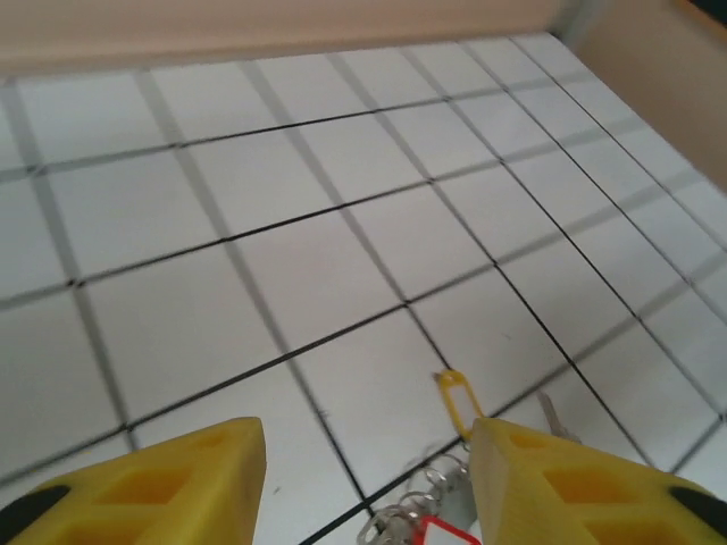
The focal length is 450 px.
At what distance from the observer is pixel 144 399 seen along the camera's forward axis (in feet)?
0.843

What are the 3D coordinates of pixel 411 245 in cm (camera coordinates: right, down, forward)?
(4.2, -2.4, 37.5)

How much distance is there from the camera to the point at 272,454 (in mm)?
260

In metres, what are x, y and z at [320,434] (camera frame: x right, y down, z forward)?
(-0.025, 0.097, 0.273)

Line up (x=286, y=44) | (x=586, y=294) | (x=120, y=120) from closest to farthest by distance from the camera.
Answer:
(x=120, y=120) → (x=586, y=294) → (x=286, y=44)

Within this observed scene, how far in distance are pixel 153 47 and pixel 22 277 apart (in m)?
0.260

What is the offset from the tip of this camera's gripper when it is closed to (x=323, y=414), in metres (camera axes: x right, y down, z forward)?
(-0.025, 0.053, 0.186)

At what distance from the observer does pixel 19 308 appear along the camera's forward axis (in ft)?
0.869

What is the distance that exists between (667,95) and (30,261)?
0.794m

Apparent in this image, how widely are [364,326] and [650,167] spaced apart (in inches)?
17.91

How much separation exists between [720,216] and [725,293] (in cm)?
13.3

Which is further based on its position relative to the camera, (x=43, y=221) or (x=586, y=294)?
(x=586, y=294)

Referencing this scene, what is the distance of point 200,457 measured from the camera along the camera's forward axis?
0.074 m

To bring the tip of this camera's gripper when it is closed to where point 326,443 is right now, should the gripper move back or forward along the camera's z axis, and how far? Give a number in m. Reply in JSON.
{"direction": "forward", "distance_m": 0.177}

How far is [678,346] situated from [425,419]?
262mm

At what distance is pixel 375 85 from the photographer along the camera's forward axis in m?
0.483

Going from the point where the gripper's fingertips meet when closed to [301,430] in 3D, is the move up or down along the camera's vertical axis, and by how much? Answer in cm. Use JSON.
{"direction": "down", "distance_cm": 6.0}

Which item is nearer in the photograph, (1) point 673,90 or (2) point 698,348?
(2) point 698,348

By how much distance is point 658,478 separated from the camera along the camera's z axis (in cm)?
6.7

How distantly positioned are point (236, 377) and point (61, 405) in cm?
9.4

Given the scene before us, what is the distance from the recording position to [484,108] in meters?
0.519

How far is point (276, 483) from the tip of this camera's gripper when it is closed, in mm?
186

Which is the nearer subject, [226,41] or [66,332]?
[66,332]

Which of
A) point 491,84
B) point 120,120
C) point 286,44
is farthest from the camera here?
point 491,84

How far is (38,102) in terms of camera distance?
350mm

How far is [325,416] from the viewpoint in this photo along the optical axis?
0.918 feet

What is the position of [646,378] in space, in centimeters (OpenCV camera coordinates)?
(23.5, 8.5, 36.6)
